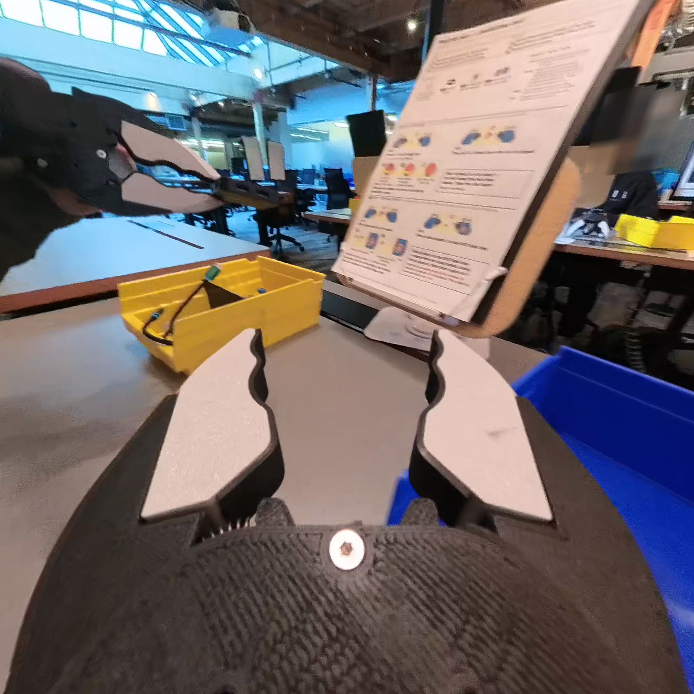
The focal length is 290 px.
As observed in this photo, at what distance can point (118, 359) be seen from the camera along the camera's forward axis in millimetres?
474

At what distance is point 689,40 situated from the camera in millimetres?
4283

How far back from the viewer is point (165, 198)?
28.9 cm

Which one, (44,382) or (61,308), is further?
(61,308)

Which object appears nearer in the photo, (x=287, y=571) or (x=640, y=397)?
(x=287, y=571)

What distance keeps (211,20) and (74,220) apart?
18.841ft

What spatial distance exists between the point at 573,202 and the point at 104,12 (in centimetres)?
726.6

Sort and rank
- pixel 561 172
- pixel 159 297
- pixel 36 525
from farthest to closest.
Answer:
pixel 159 297, pixel 561 172, pixel 36 525

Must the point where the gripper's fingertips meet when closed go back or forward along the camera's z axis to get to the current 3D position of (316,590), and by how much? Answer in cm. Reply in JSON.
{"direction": "back", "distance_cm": 9.9}

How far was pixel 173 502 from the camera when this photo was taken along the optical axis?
6.1 cm

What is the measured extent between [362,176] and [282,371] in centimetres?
192.7

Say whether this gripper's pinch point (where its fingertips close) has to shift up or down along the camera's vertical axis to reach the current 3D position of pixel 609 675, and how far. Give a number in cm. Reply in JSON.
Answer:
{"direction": "down", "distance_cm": 5.1}

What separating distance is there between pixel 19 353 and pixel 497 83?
85.2 cm

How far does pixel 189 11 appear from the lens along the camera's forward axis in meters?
4.00

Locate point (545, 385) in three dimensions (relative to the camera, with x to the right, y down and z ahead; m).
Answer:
(0.227, 0.044, 0.333)

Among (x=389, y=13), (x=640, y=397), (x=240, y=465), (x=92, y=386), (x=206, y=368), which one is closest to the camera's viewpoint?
(x=240, y=465)

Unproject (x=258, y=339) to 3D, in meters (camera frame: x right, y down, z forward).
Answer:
(-0.036, -0.003, 0.117)

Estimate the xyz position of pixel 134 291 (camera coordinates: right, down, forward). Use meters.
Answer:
(-0.367, -0.095, 0.502)

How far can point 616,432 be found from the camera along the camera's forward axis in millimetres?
313

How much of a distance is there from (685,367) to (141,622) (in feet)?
8.32

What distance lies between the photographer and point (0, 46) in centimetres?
401.2

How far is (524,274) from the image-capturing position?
35.4cm

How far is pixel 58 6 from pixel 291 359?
23.756ft

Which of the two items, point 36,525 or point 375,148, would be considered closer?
point 36,525

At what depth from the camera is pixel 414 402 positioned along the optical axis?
0.40m

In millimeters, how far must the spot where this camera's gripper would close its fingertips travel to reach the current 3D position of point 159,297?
523

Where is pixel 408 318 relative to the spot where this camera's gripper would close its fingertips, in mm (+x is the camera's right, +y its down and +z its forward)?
(131, -53, 476)
